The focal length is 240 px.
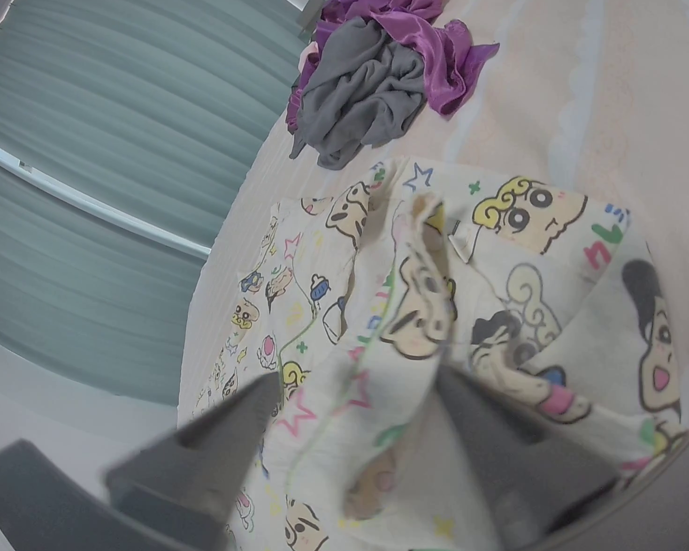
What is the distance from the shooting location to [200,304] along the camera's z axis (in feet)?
2.66

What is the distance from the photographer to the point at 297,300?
0.21 metres

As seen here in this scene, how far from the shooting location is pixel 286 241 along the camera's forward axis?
0.21 metres

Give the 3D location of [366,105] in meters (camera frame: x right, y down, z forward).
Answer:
(0.018, -0.144, 0.177)

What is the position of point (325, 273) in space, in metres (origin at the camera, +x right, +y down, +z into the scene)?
(-0.013, -0.001, 0.161)

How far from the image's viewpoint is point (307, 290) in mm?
169

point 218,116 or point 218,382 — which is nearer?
point 218,382

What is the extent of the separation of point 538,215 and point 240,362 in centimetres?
31.3

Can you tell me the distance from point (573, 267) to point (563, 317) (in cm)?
1.8

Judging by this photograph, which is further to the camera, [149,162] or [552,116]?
[149,162]

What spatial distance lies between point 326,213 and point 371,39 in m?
0.15

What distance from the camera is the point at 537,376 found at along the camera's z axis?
0.07 metres

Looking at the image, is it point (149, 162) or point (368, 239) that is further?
point (149, 162)

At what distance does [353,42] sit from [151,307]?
6.410 feet

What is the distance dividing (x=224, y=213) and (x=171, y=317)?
88.1 cm

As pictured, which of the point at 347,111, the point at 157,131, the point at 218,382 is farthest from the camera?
the point at 157,131

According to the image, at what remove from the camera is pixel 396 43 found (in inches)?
5.86

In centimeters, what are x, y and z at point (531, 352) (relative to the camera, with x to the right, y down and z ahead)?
(6.5, 2.9, 7.1)

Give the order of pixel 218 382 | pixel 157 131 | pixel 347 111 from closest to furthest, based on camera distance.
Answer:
pixel 347 111
pixel 218 382
pixel 157 131

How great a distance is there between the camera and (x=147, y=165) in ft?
3.58

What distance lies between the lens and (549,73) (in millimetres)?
78

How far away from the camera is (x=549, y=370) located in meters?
0.06

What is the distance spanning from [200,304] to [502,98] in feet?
3.27
